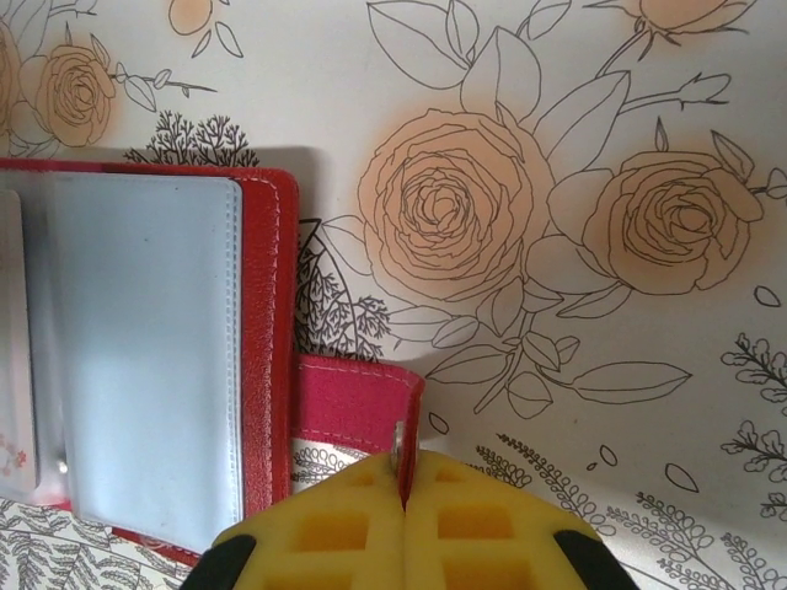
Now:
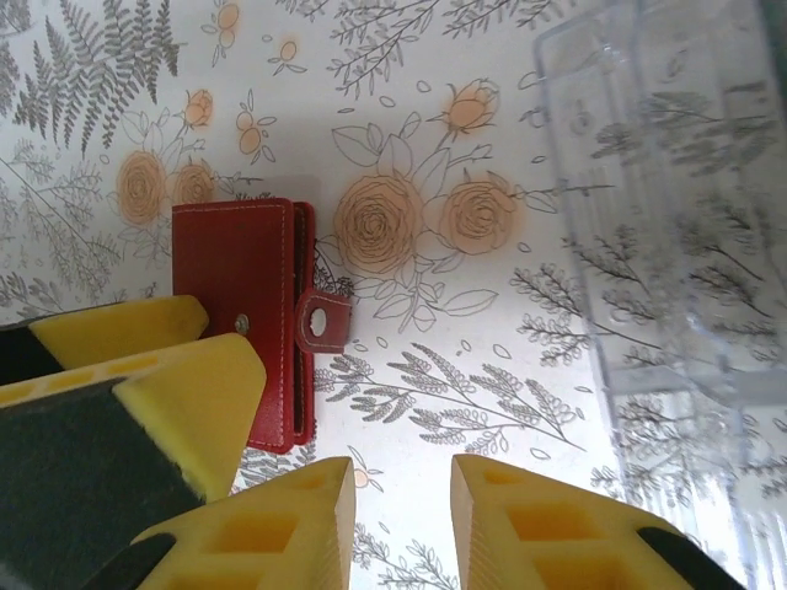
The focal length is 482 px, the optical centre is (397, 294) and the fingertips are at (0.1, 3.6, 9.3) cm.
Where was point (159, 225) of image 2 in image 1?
[11, 153]
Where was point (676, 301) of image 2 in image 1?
out of view
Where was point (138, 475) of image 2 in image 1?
out of view
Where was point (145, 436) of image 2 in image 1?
out of view
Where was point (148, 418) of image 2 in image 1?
out of view
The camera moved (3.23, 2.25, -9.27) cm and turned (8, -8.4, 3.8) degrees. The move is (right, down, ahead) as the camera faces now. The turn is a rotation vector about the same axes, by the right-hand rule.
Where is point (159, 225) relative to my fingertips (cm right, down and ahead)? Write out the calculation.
In image 1: (11, 153)
Lens distortion: small
With the camera's turn undone = (11, 153) rotated by (-8, 8.4, -3.8) degrees = (118, 254)
Shift in x = 118 − 159 = -41 px
Pixels from centre = 118 − 397 = -279 px
Depth = (focal length × move right − pixels from centre × move ahead) ÷ shift = (482 × 3.23 − (-279) × (-9.27)) ÷ (-41) = (1556.86 − 2586.33) ÷ (-41) = -1029.47 ÷ (-41) = 25.1 cm
Right of the camera = (x − centre x) × depth ÷ focal length = (159 − 397) × 25.1 ÷ 482 = -12.4 cm
Down from the camera = (y − centre y) × depth ÷ focal length = (225 − 294) × 25.1 ÷ 482 = -3.6 cm
From the fingertips = (right, down, depth) − fingertips = (-12.4, -3.6, 25.1) − (0.1, 3.6, 9.3) = (-12.5, -7.2, 15.8) cm
Would closing now pinch that exact spot? no
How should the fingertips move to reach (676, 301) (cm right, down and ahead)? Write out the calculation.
In image 1: out of view, so can't triangulate
Depth by eye ≈ 14.4 cm
Right of the camera ≈ 8.5 cm
Down from the camera ≈ 0.2 cm
From the fingertips = (right, down, depth) − fingertips = (8.5, 0.2, 14.4) − (0.1, 3.6, 9.3) = (8.4, -3.4, 5.1) cm
Would closing now pinch that exact spot? no
